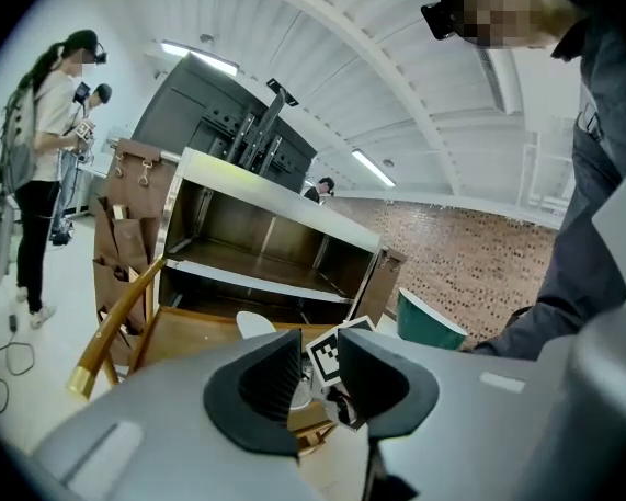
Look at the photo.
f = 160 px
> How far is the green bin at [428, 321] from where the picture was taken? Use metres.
1.952 m.
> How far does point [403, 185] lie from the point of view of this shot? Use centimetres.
368.0 cm.
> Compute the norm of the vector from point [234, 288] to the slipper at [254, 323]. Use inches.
21.5 in.
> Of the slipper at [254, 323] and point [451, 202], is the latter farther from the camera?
Yep.
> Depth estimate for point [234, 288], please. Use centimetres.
91.8 cm.
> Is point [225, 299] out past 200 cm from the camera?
Nope.
